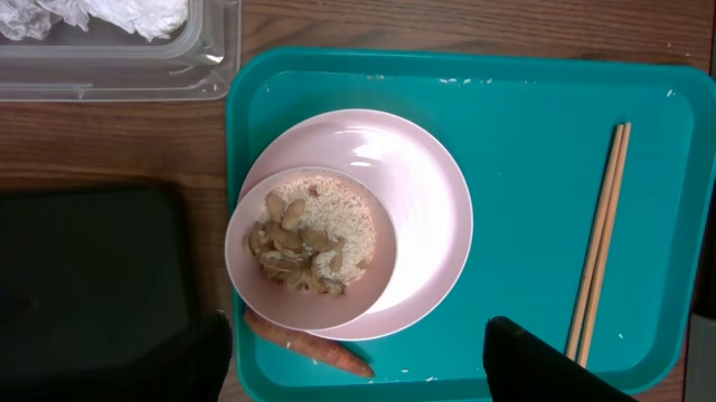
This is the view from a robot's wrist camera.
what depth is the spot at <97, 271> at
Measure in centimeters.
28.4
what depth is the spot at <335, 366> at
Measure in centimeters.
32.3
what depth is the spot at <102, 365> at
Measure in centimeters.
29.9
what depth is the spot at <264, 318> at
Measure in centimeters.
28.2
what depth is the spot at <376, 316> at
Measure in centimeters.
31.1
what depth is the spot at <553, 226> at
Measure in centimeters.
32.3
